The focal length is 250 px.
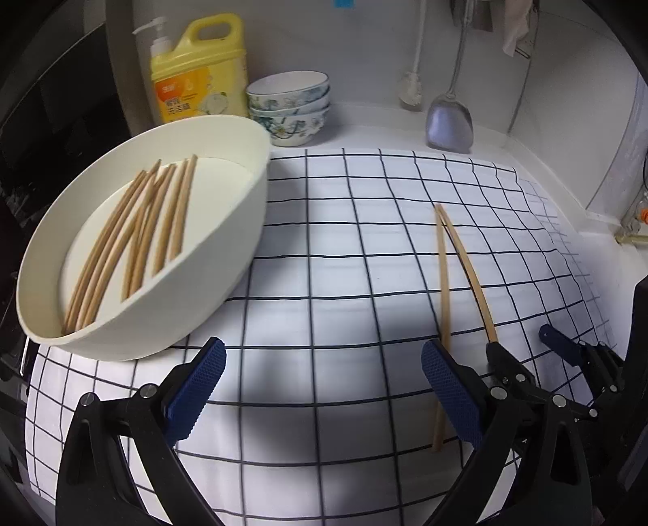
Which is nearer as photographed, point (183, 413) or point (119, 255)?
point (183, 413)

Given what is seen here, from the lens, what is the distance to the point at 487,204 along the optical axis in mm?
266

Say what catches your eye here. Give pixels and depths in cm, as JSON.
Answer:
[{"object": "yellow detergent bottle", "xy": [201, 76], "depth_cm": 22.4}]

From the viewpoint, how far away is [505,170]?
28.9cm

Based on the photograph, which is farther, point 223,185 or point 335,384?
point 223,185

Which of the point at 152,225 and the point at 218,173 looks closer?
the point at 152,225

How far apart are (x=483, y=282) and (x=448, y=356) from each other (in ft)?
0.476

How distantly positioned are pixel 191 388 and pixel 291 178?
0.248m

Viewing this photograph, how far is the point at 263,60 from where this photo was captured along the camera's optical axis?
0.282 m

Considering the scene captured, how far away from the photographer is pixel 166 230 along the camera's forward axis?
190 millimetres

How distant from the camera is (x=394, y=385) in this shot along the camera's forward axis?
0.479ft

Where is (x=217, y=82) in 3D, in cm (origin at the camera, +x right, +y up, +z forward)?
(-14.3, 25.4, 24.0)

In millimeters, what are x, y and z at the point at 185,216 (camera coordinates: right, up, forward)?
(-130, 51, 203)

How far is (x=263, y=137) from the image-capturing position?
0.181m

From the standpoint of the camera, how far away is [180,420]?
0.061 meters

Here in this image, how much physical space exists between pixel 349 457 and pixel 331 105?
46.2 centimetres

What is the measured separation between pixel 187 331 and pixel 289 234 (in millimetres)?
121

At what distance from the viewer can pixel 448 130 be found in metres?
0.312
